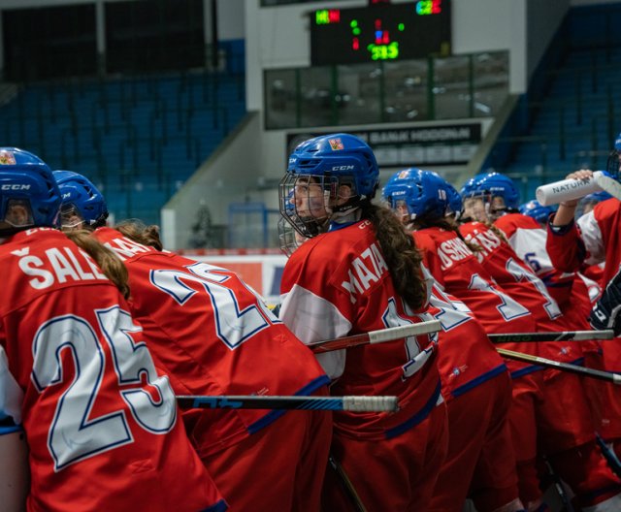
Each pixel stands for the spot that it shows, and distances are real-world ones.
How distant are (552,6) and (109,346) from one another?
1889 centimetres

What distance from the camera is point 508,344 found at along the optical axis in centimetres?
432

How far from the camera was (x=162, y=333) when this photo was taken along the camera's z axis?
2.41 m

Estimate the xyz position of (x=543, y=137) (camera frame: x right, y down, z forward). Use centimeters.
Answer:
(408, -208, 1762)

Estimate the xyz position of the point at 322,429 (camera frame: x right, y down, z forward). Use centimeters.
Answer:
(3, 45, 261)

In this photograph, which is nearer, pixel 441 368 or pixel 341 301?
pixel 341 301

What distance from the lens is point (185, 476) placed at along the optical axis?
2.03 meters

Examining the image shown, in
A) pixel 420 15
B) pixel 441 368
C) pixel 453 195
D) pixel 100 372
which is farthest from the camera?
pixel 420 15

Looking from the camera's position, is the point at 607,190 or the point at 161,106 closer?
the point at 607,190

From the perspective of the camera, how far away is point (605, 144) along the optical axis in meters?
16.5

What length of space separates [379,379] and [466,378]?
30.0 inches

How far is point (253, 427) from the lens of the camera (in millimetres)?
2375

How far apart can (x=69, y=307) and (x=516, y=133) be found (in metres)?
16.9

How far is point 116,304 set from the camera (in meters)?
2.11

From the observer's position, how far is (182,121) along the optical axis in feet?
67.3

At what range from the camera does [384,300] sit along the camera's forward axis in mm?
2998

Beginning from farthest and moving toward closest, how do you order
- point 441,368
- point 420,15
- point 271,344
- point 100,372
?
1. point 420,15
2. point 441,368
3. point 271,344
4. point 100,372

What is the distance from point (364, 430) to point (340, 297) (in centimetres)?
40

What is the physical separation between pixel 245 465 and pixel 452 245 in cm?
188

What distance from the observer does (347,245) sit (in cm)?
297

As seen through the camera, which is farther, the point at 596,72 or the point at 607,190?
the point at 596,72

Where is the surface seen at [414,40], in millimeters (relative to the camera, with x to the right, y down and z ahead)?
(1817, -3760, 17547)

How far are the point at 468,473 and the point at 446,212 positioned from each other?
138 centimetres
